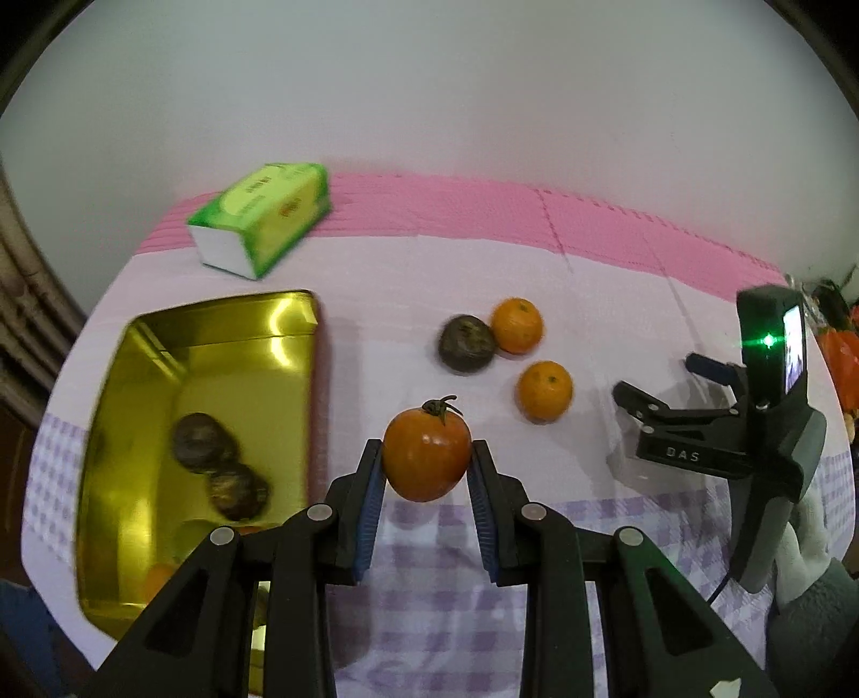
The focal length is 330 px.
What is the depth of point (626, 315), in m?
0.270
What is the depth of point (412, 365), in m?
0.230
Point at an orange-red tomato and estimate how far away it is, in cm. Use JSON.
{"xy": [428, 442], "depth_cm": 10.5}
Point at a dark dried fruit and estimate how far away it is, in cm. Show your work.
Pixel: (466, 342)
Edge pixels: (441, 332), (492, 357)
Apparent span = √((492 − 441)² + (357 − 332)²) = 57 px
True span ≈ 3.8 cm
Depth = focal length × true span / apparent span = 330 × 3.8 / 57 = 22.0 cm
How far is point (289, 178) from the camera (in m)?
0.269
